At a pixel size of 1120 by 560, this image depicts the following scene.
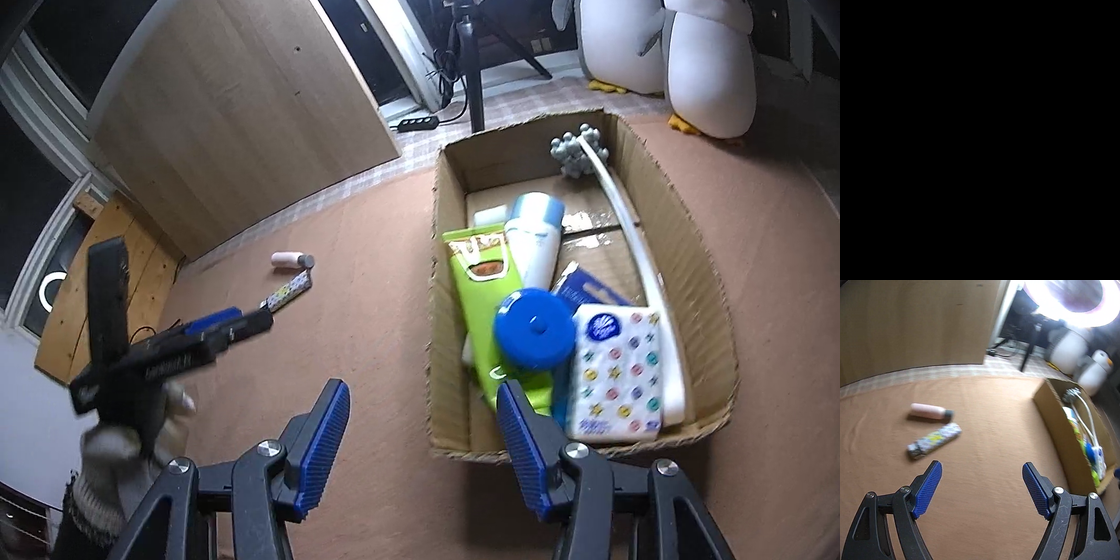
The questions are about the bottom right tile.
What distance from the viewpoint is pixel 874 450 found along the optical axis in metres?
0.160

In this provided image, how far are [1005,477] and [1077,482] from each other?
14.5cm

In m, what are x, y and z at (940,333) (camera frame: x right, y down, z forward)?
(-0.088, -0.192, 0.239)

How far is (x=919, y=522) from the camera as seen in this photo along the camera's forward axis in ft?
0.412

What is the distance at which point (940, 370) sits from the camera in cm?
28.9

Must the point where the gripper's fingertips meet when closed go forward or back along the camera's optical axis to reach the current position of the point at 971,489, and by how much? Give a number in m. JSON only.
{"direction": "forward", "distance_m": 0.041}

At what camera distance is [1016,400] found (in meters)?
0.284

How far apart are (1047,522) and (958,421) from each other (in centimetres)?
24.1

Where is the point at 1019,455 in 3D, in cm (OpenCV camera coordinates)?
(6.7, 6.1, 21.4)

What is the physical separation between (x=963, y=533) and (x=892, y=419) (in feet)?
0.704

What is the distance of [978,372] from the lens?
314 millimetres

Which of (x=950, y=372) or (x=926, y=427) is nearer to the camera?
(x=926, y=427)

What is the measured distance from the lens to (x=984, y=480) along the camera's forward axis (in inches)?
7.10

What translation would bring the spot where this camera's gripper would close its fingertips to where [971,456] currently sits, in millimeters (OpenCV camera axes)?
(-16, 13, 68)

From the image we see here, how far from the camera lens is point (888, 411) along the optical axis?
203 millimetres

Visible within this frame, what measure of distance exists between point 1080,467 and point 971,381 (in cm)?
28.0

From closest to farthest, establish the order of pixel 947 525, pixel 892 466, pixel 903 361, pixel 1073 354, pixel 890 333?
pixel 947 525 → pixel 892 466 → pixel 890 333 → pixel 903 361 → pixel 1073 354

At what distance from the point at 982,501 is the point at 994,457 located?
7.3 cm

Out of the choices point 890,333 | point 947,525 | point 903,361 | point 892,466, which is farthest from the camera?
point 903,361

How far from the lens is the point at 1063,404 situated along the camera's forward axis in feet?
1.049

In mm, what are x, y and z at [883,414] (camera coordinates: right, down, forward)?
(-177, -12, 196)

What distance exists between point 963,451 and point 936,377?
6.90 inches

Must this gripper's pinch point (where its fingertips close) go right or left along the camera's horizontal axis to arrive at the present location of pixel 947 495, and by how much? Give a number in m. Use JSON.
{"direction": "left", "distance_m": 0.046}

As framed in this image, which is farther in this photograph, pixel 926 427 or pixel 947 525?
pixel 926 427

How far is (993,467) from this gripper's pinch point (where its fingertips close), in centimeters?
7.5

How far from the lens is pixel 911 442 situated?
7.28 inches

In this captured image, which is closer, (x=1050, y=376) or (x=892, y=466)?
(x=892, y=466)
